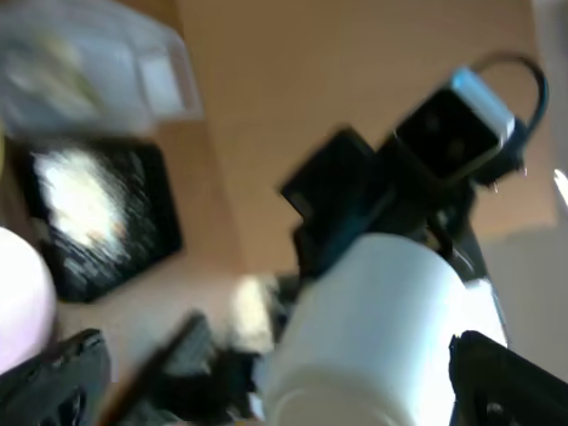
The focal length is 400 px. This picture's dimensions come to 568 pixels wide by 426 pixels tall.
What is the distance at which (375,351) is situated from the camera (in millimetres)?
135

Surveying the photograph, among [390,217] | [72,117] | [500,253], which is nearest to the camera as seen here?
[390,217]

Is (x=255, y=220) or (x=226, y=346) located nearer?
(x=226, y=346)

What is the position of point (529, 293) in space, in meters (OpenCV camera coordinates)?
(2.005, 0.654, 3.232)

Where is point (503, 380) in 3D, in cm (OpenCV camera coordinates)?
(4.0, 3.1, 7.3)

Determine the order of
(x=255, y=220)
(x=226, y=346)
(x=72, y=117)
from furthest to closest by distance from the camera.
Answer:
(x=255, y=220), (x=226, y=346), (x=72, y=117)

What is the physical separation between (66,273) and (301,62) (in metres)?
0.71

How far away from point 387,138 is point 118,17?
44.7 cm

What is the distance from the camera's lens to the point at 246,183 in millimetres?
1021

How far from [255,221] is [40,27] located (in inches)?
26.44

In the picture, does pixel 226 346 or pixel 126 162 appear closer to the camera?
pixel 126 162

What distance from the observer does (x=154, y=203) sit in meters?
0.67

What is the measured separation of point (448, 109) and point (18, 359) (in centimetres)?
38.3

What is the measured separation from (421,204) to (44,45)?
0.46 metres

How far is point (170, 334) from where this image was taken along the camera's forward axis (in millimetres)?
642

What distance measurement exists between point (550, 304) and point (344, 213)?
12.399 ft

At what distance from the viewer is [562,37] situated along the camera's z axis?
9.001ft

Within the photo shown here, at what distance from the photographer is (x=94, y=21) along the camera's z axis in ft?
1.61

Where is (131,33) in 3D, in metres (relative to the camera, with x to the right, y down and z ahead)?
(-0.227, -0.267, 0.579)

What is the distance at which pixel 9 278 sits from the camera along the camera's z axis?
358mm

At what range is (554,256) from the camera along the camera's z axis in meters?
3.14

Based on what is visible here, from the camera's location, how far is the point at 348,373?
0.423ft

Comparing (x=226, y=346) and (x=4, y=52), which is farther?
(x=226, y=346)
